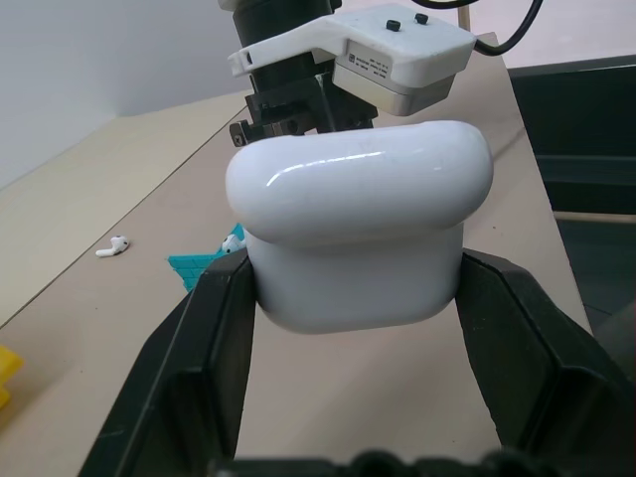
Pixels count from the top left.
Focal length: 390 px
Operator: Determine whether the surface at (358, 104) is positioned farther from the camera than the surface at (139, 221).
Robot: No
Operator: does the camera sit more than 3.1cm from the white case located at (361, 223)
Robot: Yes
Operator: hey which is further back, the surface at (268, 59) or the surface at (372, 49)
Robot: The surface at (268, 59)
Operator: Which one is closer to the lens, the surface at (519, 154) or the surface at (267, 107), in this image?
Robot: The surface at (267, 107)
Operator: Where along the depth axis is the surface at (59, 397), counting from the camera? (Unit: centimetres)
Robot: 21.2cm
